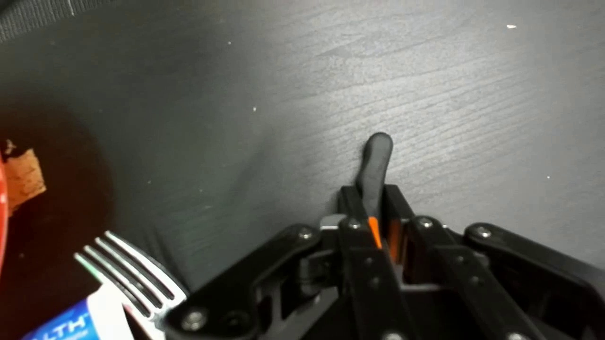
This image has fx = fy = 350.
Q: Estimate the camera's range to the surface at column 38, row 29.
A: Looks like 187 millimetres.
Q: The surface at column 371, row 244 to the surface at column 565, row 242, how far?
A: That's roughly 125 millimetres.
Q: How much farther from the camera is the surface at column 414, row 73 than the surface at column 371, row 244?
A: About 71 millimetres.
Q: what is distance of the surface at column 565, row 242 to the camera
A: The surface at column 565, row 242 sits about 173 millimetres away.
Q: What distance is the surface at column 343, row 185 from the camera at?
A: Close to 177 millimetres.
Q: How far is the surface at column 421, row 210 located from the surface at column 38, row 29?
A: That's roughly 225 millimetres.
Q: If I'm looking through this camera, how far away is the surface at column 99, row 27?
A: Depth: 187 millimetres.
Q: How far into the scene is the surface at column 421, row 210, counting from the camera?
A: About 175 millimetres.
